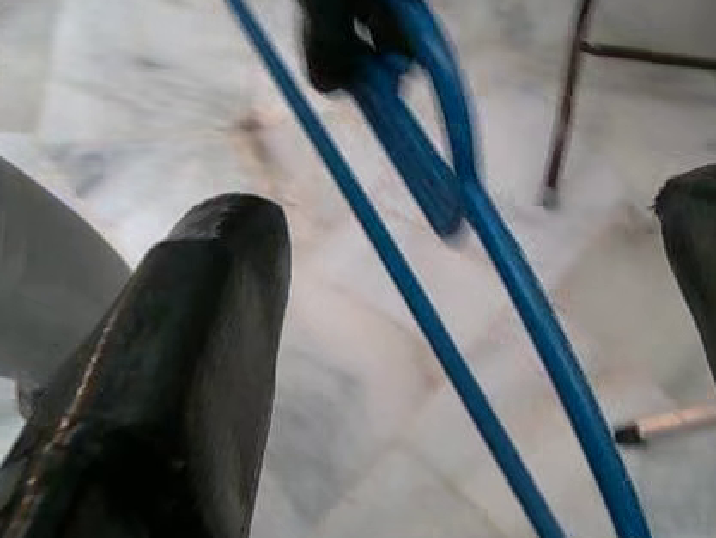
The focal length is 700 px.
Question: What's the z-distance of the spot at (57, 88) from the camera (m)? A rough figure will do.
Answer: 1.10 m.

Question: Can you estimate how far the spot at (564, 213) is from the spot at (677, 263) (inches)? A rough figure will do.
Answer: 37 in.

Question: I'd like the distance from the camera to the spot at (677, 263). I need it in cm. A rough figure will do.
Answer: 10 cm.

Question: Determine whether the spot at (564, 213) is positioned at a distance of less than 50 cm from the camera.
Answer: Nope.

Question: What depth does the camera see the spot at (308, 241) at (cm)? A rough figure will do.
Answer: 97 cm.

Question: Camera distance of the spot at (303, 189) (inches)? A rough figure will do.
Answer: 40 in.

